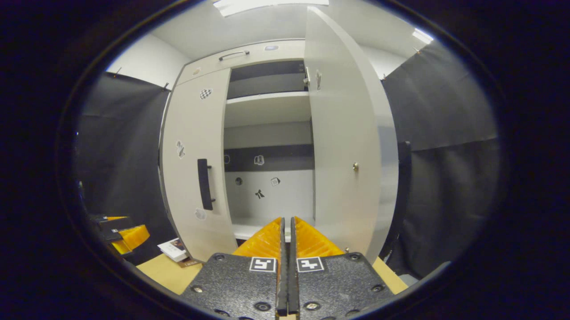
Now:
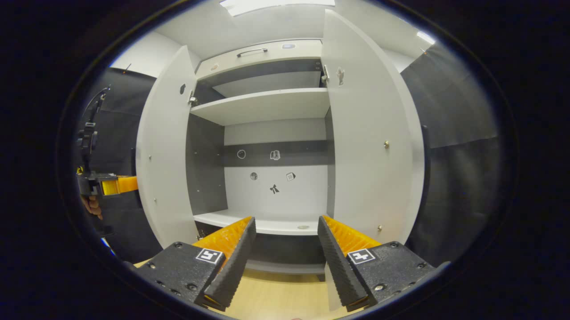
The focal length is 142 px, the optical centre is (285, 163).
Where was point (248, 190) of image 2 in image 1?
[234, 196]
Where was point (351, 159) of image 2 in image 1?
[328, 171]
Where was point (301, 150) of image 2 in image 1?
[285, 155]
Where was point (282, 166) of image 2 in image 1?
[267, 171]
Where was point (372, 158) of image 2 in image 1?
[346, 175]
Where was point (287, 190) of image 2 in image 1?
[273, 195]
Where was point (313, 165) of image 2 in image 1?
[297, 170]
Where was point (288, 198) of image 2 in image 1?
[273, 202]
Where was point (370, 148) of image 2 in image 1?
[343, 163]
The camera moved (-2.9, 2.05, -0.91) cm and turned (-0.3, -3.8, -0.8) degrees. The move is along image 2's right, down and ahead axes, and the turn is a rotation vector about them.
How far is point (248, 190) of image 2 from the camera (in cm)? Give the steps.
In image 1: (234, 196)
Lens distortion: too large to triangulate
Depth ≈ 68.7 cm
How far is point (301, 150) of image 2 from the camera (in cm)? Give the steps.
In image 1: (285, 155)
Lens distortion: small
Without the rotation = (285, 155) rotated by (0.3, 3.8, 0.8) degrees = (295, 154)
Disparity in x = 295 − 301 = -6 px, too small to triangulate
Depth ≈ 63.0 cm
